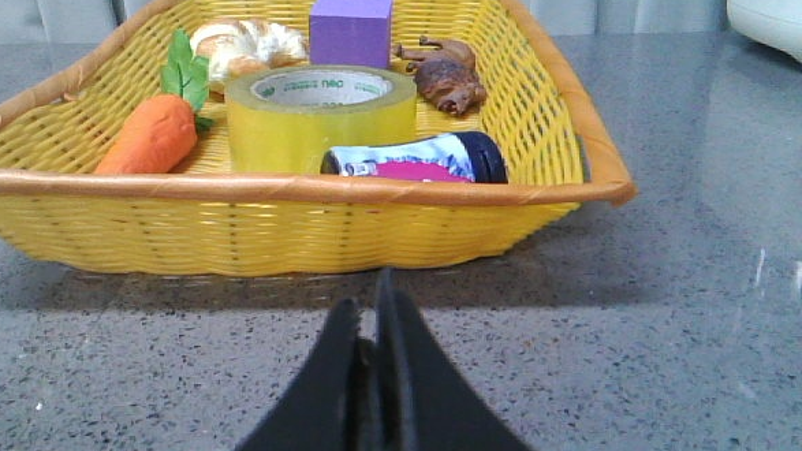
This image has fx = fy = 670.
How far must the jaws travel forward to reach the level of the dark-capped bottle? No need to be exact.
roughly 0.18 m
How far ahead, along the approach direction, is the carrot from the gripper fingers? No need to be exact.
roughly 0.26 m
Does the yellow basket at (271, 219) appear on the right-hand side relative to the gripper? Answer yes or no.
no
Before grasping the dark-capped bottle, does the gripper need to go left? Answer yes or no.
no
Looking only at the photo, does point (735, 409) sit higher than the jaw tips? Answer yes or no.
no
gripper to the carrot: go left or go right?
left
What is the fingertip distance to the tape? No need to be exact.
roughly 0.24 m
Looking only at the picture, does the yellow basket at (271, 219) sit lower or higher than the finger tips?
higher
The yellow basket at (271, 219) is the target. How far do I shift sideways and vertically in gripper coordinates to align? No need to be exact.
0.04 m left, then 0.04 m down
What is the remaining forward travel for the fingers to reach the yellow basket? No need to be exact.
roughly 0.14 m
